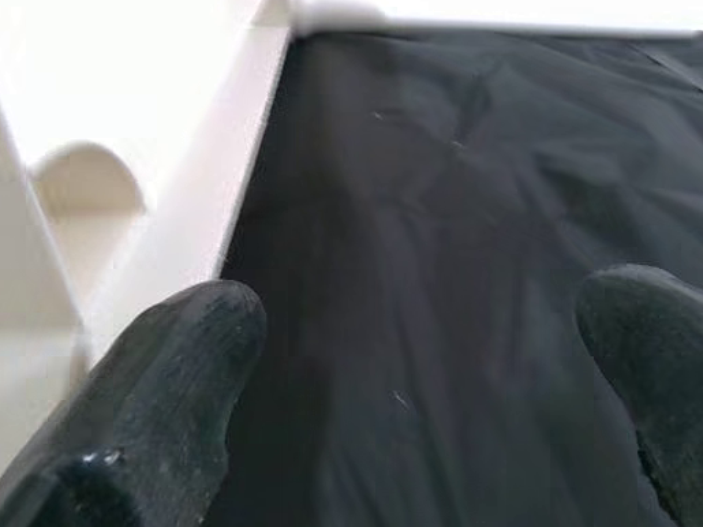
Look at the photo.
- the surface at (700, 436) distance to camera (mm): 68
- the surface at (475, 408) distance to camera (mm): 176
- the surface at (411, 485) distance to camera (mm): 155
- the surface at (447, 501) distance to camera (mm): 151
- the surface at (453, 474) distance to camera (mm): 158
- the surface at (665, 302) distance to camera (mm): 79
